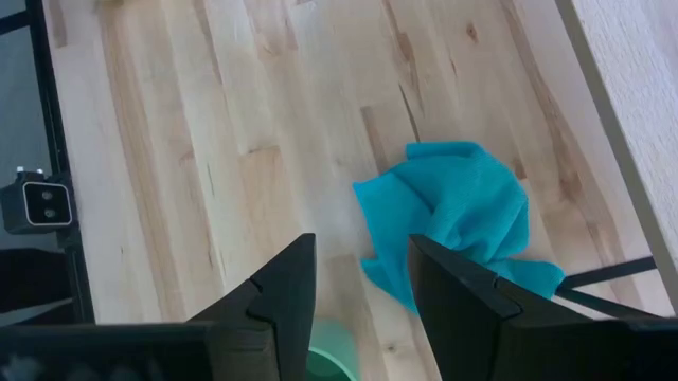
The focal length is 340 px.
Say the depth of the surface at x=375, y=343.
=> 32.0cm
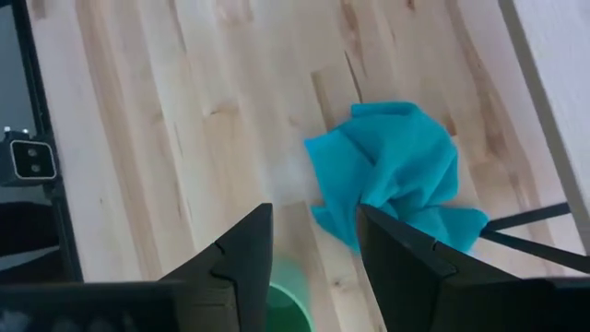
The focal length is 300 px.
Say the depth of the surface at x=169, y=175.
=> 34.6cm
